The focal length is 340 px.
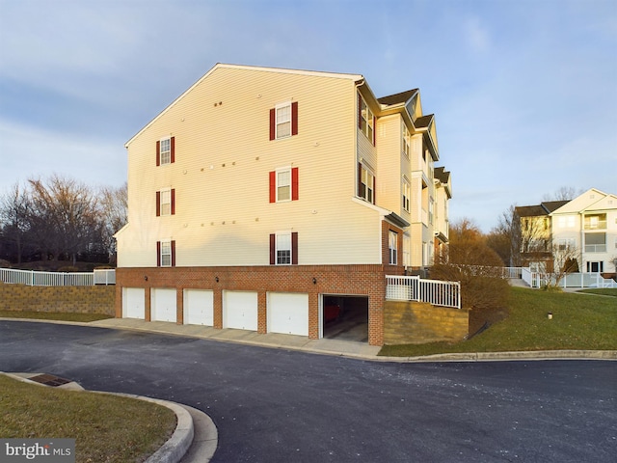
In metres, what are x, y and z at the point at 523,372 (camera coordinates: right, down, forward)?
(6.14, 4.02, 9.67)

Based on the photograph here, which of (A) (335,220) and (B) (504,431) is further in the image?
(A) (335,220)

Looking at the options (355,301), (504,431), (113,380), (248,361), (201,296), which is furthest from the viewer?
(355,301)

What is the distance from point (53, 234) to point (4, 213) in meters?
8.26

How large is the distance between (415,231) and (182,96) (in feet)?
53.5

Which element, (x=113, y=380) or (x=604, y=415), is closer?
(x=604, y=415)

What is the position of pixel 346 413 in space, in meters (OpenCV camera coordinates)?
(0.76, 3.65, 6.81)

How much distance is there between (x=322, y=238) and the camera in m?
15.5

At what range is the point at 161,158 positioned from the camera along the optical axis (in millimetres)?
21109

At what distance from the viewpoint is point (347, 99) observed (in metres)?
15.3

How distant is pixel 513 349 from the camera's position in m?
11.6

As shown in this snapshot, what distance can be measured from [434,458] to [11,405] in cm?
684

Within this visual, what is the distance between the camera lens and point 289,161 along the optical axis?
650 inches

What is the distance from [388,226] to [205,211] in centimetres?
1015

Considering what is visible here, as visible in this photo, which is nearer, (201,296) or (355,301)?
(201,296)

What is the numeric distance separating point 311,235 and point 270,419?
9.86m

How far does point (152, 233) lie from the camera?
834 inches

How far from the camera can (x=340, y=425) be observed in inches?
244

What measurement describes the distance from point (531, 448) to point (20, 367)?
13.8 metres

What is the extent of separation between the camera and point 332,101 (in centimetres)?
1559

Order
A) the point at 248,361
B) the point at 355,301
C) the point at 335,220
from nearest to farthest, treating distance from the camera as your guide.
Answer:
the point at 248,361
the point at 335,220
the point at 355,301

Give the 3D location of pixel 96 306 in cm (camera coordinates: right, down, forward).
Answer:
(-1401, 495, 2248)

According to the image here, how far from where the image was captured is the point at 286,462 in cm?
495
